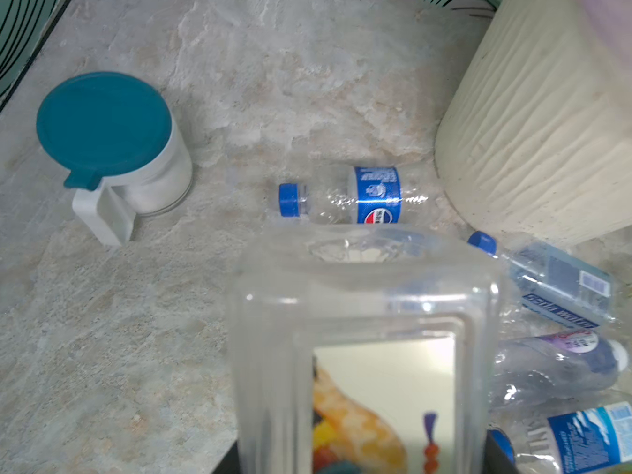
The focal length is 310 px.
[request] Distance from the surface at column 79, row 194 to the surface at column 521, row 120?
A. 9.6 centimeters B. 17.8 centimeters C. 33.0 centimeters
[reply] C
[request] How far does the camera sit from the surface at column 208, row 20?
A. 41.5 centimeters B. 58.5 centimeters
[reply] A
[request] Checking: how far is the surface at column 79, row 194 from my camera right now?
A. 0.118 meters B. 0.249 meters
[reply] B
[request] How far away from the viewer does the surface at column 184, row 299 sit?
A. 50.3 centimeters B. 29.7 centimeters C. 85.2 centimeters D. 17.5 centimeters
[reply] B
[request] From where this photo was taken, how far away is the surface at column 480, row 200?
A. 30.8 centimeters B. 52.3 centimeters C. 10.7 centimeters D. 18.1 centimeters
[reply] A
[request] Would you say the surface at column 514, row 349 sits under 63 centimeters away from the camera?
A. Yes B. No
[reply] A
